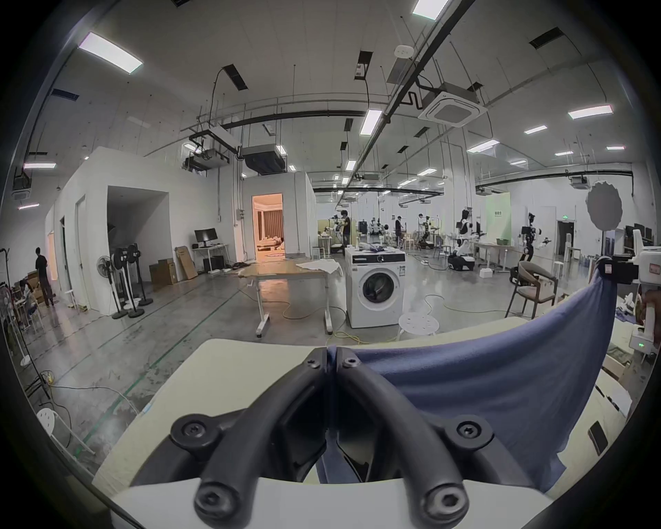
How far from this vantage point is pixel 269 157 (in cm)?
500.6

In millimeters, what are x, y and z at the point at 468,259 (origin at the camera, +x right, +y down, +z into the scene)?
(3515, -139, 4191)

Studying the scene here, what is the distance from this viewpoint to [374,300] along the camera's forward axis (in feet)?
7.000

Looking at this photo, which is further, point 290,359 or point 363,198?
point 363,198

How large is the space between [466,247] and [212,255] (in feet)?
24.374

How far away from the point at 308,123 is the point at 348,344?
7725mm

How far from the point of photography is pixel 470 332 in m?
0.870

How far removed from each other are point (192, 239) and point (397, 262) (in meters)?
5.537

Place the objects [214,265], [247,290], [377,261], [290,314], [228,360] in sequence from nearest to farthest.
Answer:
[228,360] → [377,261] → [290,314] → [247,290] → [214,265]

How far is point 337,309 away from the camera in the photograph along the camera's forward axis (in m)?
2.674

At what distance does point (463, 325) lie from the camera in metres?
1.904

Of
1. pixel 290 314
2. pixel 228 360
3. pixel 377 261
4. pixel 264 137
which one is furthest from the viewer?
pixel 264 137

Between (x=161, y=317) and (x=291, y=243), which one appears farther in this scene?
(x=291, y=243)

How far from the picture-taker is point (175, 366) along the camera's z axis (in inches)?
50.23

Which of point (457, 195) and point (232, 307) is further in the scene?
point (457, 195)

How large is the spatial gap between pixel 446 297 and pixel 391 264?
5.179 feet

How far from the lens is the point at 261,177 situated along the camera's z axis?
625.8 centimetres

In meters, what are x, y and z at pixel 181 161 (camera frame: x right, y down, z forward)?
(-4.623, -3.189, 4.292)

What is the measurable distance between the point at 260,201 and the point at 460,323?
23.177 feet

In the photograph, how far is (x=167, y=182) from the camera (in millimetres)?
3501

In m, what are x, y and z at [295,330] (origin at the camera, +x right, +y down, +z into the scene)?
(-0.402, 0.747, 2.111)

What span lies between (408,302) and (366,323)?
3.364 ft

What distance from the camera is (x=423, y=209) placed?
7633 mm
